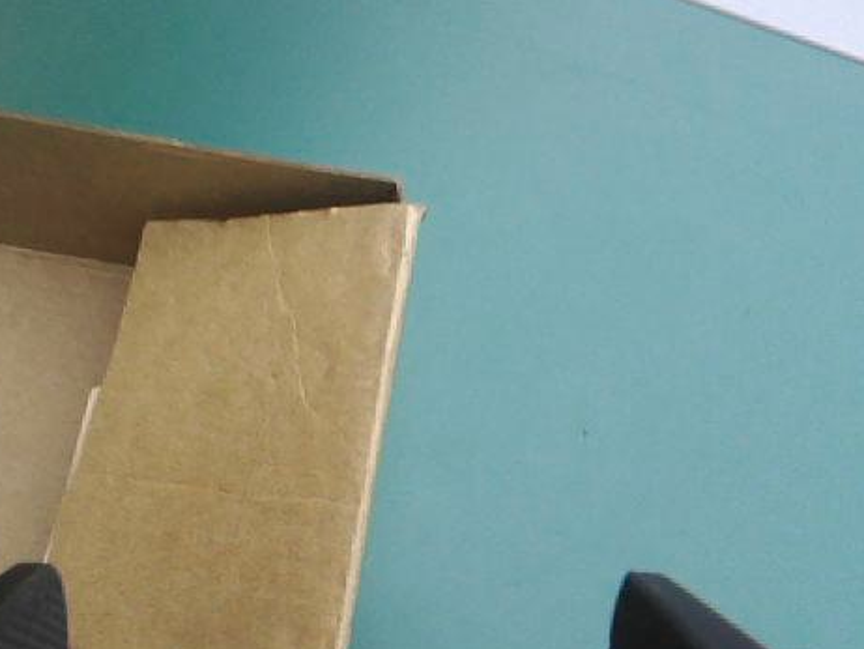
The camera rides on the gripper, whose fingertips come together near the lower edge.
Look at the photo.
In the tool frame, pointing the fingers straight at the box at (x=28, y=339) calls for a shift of 11.8 cm to the left and 3.5 cm down.
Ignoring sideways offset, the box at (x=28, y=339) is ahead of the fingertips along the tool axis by 24.0 cm.
